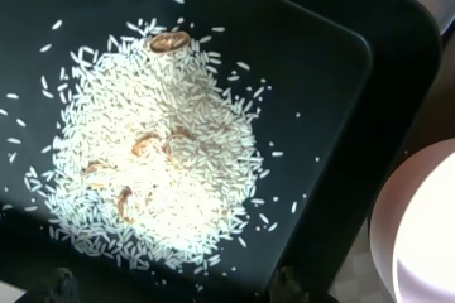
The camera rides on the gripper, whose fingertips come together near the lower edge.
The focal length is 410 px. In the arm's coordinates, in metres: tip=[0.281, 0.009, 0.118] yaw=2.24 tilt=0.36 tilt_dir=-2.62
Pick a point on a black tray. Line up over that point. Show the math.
Black tray: pixel (335, 37)
Where the gripper would land: (157, 186)
Offset right in the image ~ 0.093 m
Offset up in the image ~ 0.078 m
Image right, in the arm's axes = (cos(yaw), sin(yaw)) = (cos(2.24), sin(2.24)) = (-0.620, 0.784)
Image up, in the arm's axes = (-sin(yaw), cos(yaw)) = (-0.784, -0.620)
Move = offset right * image right + offset up * image up = 0.093 * (-0.620, 0.784) + 0.078 * (-0.784, -0.620) = (-0.119, 0.025) m
Target = tip + move = (0.281, 0.009) + (-0.119, 0.025) = (0.162, 0.034) m
Distance to move = sqrt((-0.119)**2 + 0.025**2) = 0.122 m
Lined up before the move (within 0.02 m)? 0.122 >= 0.02, so no
